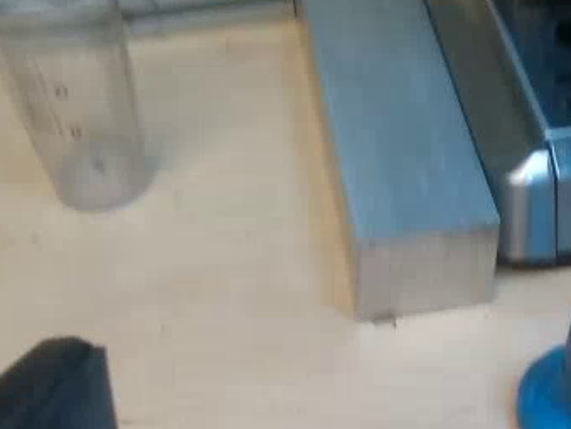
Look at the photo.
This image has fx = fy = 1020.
Query: What's the distance from my viewpoint to the spot at x=309, y=88?
Result: 466 mm
Query: Along the viewing direction, how far away is the spot at x=61, y=165?
Result: 407 mm
Query: Please determine how far apart the spot at x=309, y=88 and the spot at x=330, y=377 are.
Result: 154 mm
Query: What's the depth to the spot at x=553, y=4?
Result: 404 mm
Query: distance from the spot at x=213, y=231 to the spot at x=354, y=307?
Result: 71 mm
